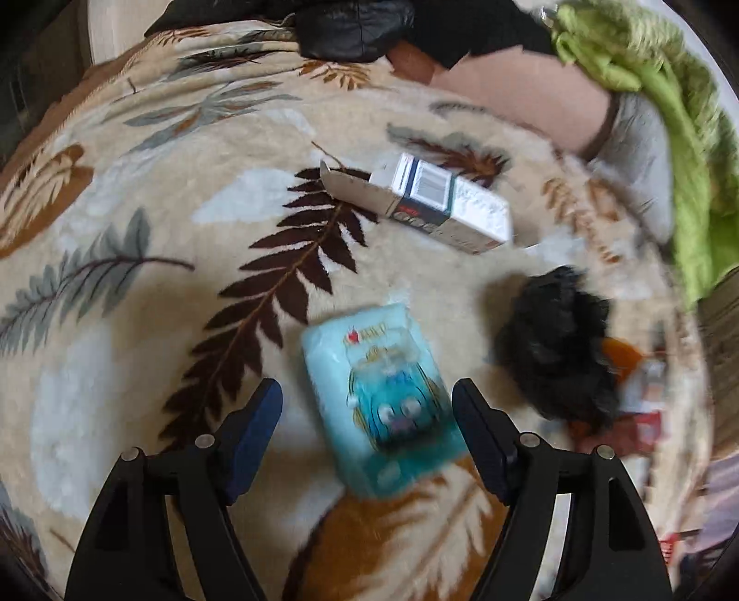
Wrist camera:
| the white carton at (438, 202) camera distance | 5.8 inches. |
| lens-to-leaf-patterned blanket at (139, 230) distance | 4.6 inches. |
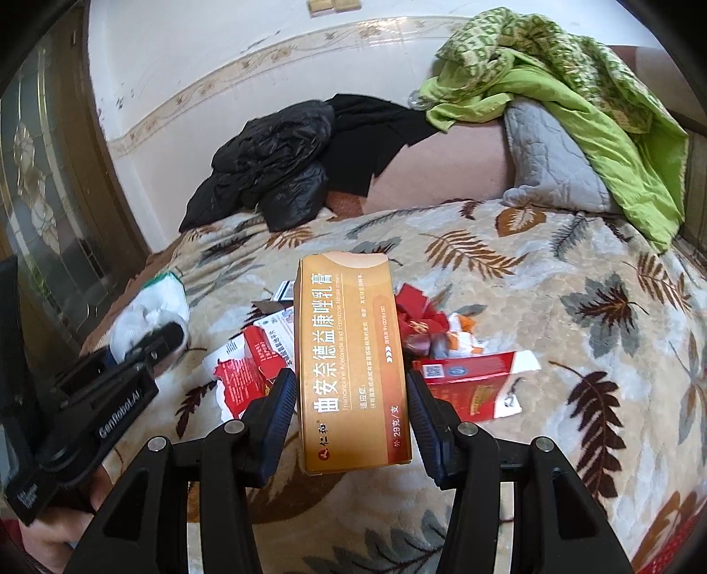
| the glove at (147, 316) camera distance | 6.2 inches. |
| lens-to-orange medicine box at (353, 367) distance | 4.2 inches. |
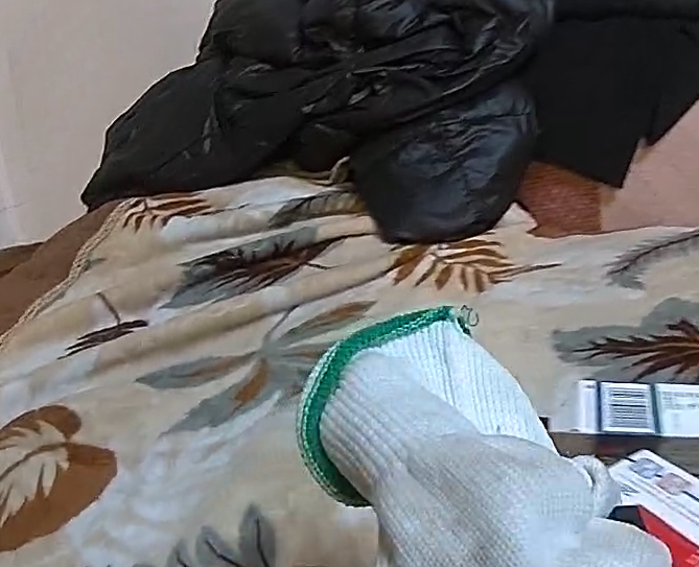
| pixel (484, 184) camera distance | 21.8 inches. |
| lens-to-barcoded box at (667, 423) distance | 9.7 inches. |
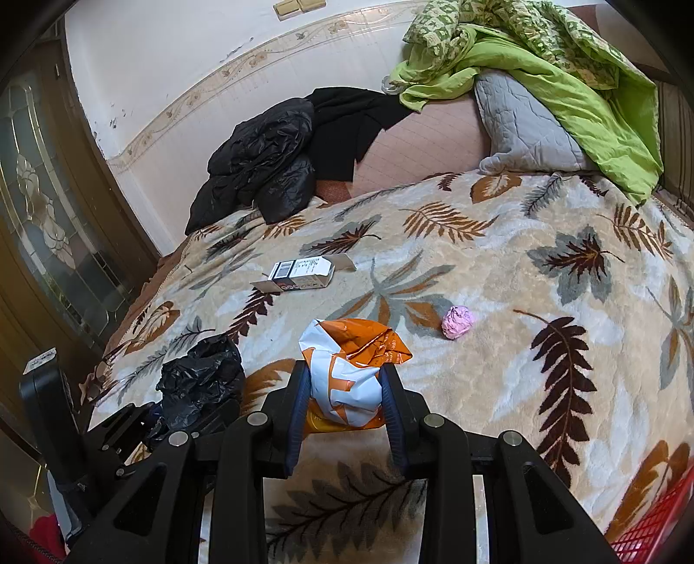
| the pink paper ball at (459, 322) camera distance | 8.7 inches. |
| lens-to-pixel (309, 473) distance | 6.8 inches. |
